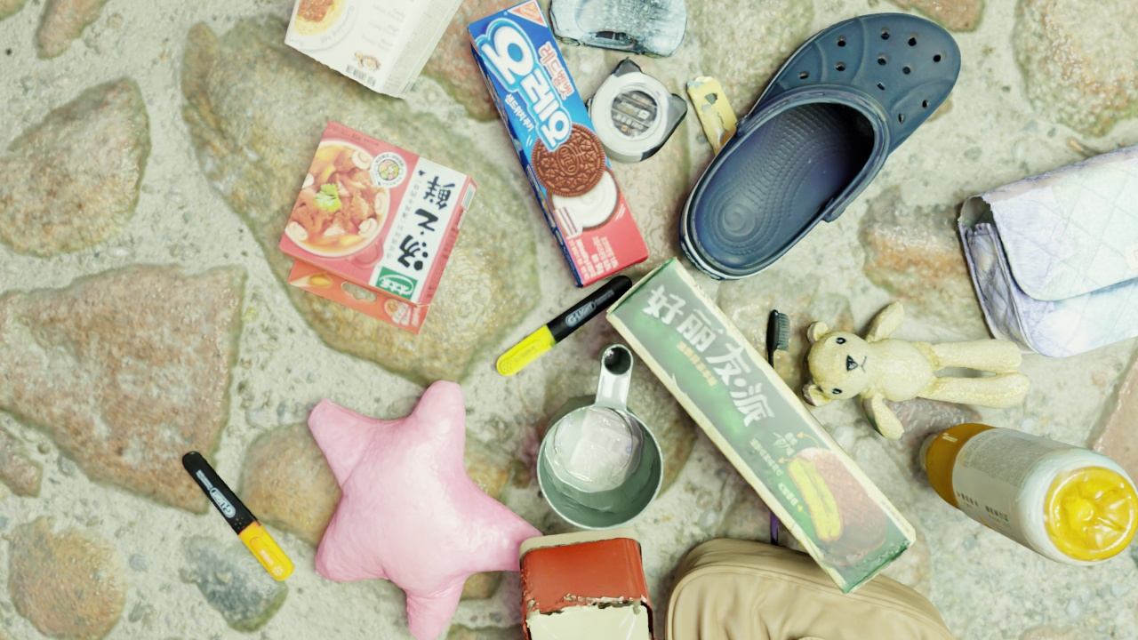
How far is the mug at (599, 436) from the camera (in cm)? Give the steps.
Edges: (611, 345), (611, 529)
Actual span across the line of sight ≈ 13.2 cm
Apparent span = 529 - 345 = 184 px
Focal length ≈ 820 px
Distance from the camera = focal length * actual span / apparent span = 820 * 13.2 / 184 = 58.8 cm
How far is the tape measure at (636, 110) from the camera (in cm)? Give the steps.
Edges: (663, 84), (607, 156)
Actual span across the line of sight ≈ 6.8 cm
Apparent span = sqrt((663 - 607)^2 + (156 - 84)^2) = 91 px
Distance from the camera = focal length * actual span / apparent span = 820 * 6.8 / 91 = 61.3 cm
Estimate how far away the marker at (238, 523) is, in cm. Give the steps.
Edges: (187, 453), (288, 577)
Actual span across the line of sight ≈ 12.4 cm
Apparent span = sqrt((288 - 187)^2 + (577 - 453)^2) = 160 px
Distance from the camera = focal length * actual span / apparent span = 820 * 12.4 / 160 = 63.5 cm
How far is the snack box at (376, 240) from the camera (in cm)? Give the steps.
Edges: (403, 149), (343, 304)
Actual span across the line of sight ≈ 12.4 cm
Apparent span = sqrt((403 - 343)^2 + (304 - 149)^2) = 166 px
Distance from the camera = focal length * actual span / apparent span = 820 * 12.4 / 166 = 61.3 cm
